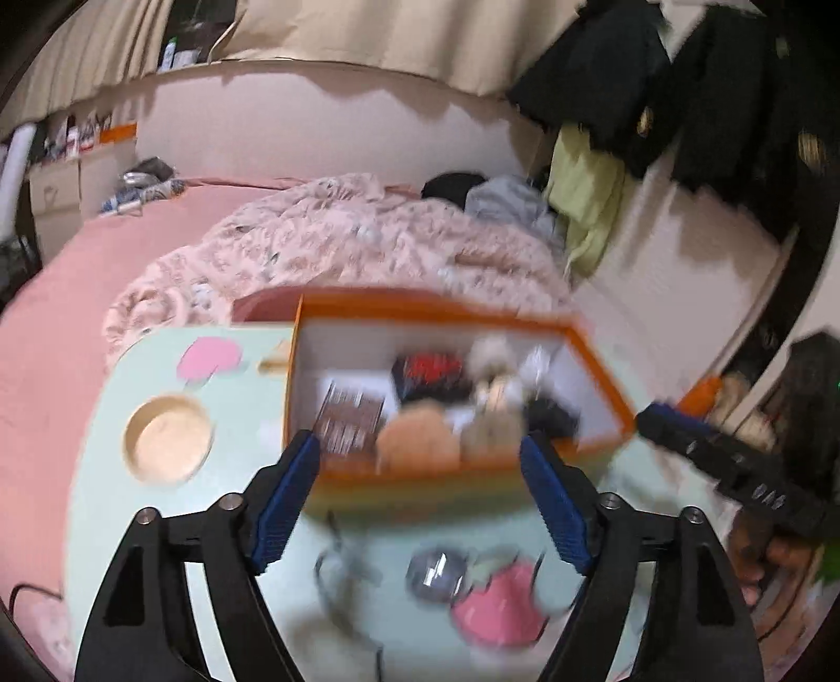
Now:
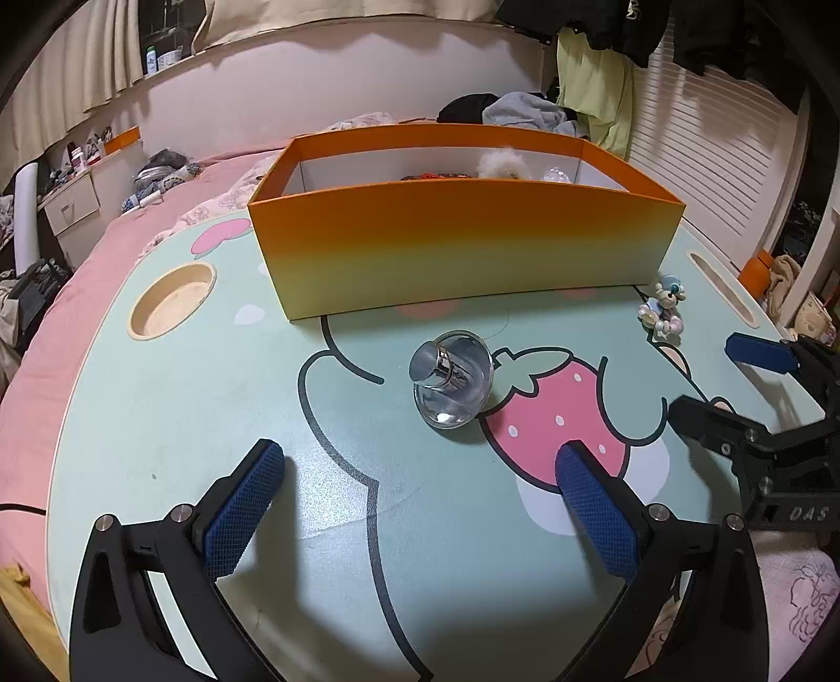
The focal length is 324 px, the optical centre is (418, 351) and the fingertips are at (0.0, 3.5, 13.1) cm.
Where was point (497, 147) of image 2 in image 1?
[490, 332]
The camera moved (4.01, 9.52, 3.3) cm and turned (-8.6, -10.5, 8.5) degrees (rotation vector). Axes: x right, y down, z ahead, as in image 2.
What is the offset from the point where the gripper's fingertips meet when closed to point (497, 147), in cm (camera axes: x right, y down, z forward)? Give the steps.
Same point in image 1: (490, 332)
Lens distortion: too large to triangulate
Estimated depth ≈ 21.5 cm
Right of the camera ≈ 6.3 cm
Down from the camera ≈ -16.4 cm
From the fingertips = (right, down, depth) - fingertips = (6.3, -16.4, 21.5) - (0.0, 3.5, 13.1) = (6.3, -19.9, 8.4) cm
If I closed now, would that point be between the fingertips? no
